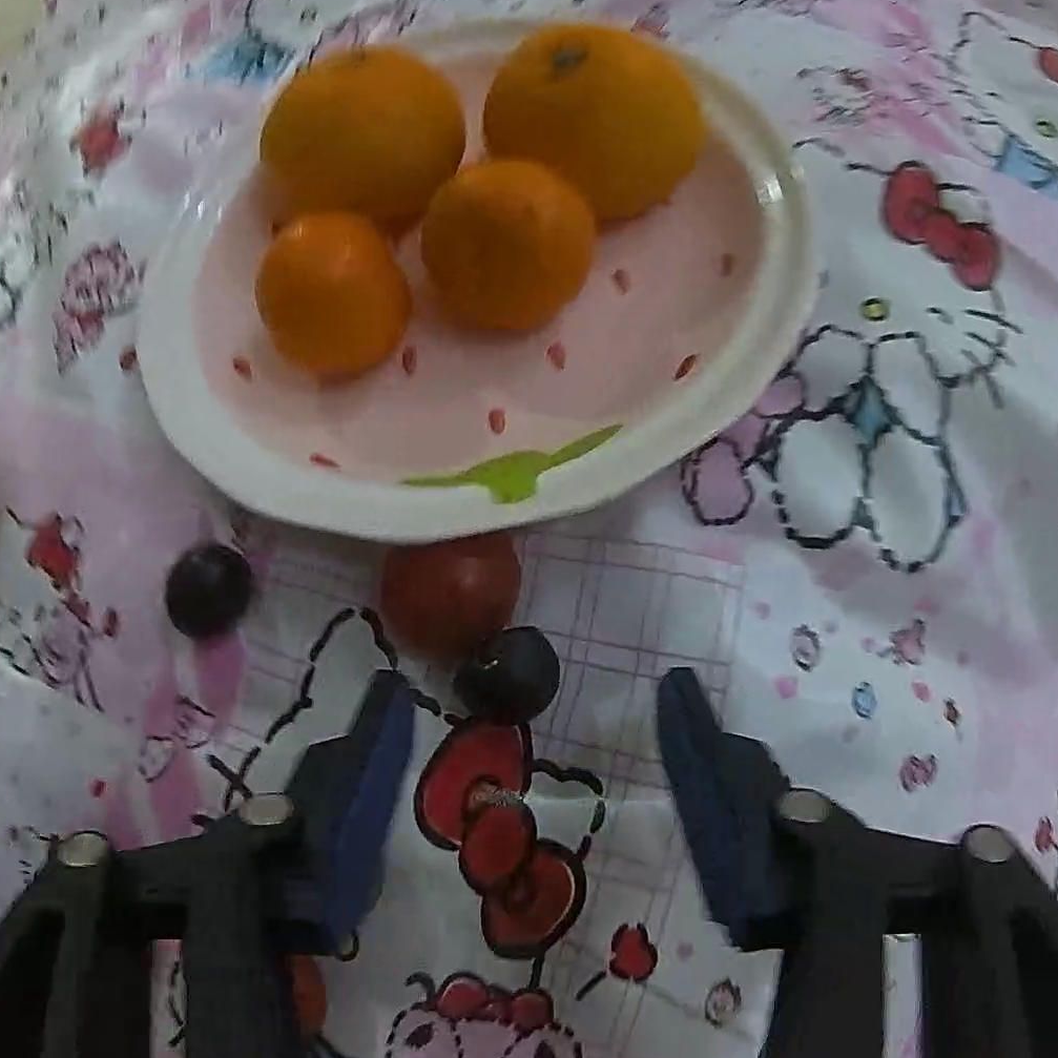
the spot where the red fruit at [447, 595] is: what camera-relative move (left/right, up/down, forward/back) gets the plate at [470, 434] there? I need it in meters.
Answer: 0.002 metres left; 0.038 metres down; 0.026 metres back
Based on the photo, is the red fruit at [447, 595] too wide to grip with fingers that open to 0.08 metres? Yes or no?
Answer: no
